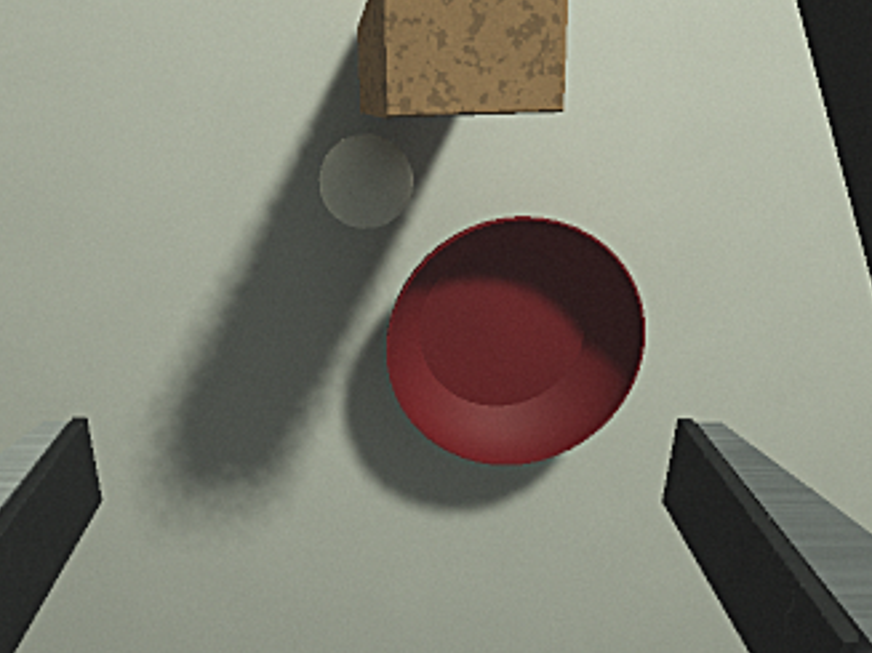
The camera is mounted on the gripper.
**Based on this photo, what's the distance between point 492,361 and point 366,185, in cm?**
11.5

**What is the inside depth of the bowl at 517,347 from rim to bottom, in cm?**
2.6

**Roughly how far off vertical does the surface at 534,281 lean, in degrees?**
90

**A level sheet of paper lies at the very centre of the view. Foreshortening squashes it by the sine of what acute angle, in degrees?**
70

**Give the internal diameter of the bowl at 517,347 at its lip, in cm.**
11.4

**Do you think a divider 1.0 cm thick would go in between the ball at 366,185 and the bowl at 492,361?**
Yes.

